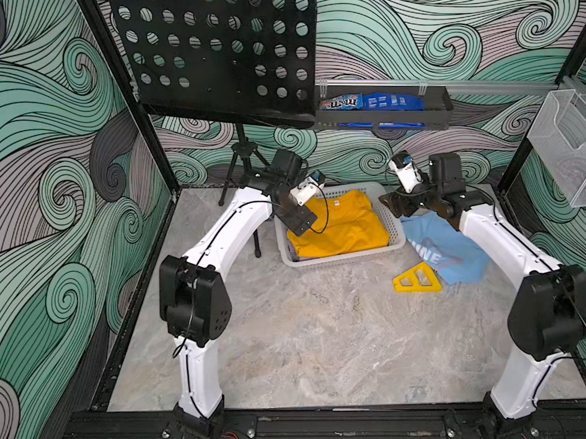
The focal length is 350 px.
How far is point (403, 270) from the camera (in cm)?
101.0
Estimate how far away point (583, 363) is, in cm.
89.8
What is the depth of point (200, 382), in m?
0.588
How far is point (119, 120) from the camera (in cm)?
96.3
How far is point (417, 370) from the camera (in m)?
0.831
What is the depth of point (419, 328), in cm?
90.4
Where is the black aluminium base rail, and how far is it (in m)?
(103, 428), 0.756 m
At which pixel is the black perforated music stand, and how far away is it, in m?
(238, 51), 0.693 m
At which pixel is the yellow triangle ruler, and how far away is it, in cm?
(420, 277), 100.3 cm
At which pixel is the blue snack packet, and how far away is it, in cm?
(383, 101), 94.0 cm
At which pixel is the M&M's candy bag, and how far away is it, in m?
(344, 101), 0.930 m
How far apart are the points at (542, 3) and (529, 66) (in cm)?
17.1
